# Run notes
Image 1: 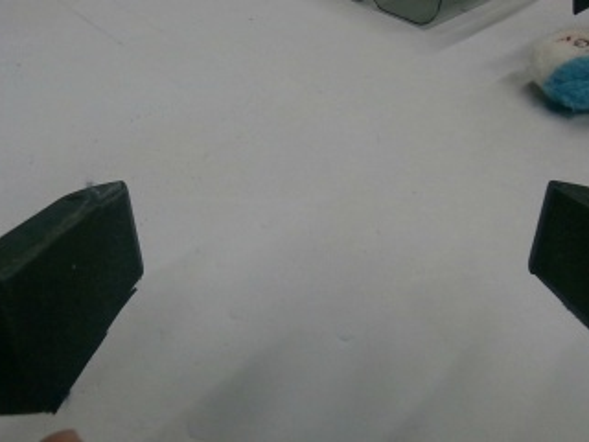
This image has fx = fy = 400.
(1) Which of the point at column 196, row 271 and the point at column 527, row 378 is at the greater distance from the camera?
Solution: point at column 196, row 271
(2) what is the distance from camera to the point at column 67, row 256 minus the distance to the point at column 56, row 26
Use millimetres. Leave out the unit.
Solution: -208
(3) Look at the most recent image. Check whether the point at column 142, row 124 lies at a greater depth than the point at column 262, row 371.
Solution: yes
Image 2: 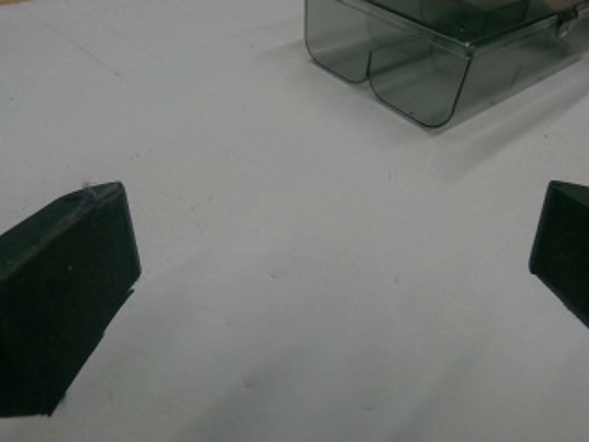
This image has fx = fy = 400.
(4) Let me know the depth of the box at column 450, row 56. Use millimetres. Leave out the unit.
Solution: 195
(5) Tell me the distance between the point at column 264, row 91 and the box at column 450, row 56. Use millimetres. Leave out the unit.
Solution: 109
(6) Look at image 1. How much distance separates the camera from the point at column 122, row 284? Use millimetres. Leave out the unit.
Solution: 82
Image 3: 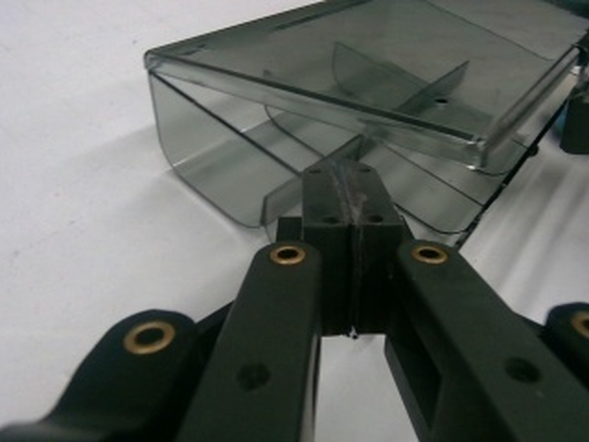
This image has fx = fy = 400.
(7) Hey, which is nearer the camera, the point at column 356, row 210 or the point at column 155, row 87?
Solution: point at column 356, row 210
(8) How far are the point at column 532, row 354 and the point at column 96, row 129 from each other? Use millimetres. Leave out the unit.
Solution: 194
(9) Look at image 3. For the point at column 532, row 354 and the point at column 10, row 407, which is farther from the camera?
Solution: point at column 10, row 407
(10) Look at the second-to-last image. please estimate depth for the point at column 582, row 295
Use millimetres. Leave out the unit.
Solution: 72
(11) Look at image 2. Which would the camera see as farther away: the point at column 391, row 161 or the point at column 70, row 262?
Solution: point at column 391, row 161
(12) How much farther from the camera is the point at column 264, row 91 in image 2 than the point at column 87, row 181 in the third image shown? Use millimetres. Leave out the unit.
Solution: 78
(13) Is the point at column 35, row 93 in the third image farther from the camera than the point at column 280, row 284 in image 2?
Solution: yes
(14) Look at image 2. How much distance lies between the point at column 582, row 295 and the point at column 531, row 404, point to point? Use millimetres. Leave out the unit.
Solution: 66
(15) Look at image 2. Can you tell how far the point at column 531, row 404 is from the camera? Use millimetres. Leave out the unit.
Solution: 119
